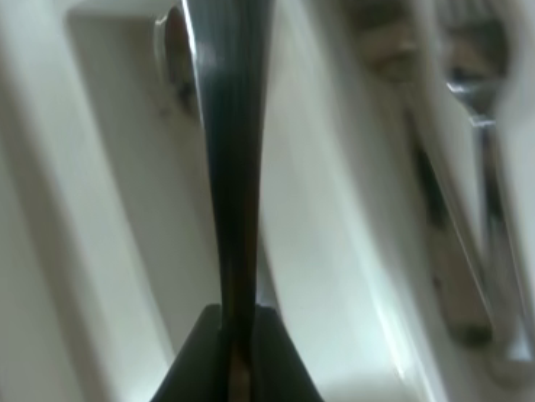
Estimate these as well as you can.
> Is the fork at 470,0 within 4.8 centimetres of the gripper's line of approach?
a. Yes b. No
b. No
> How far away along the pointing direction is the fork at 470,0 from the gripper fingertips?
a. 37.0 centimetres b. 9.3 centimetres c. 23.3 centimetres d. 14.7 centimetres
d. 14.7 centimetres
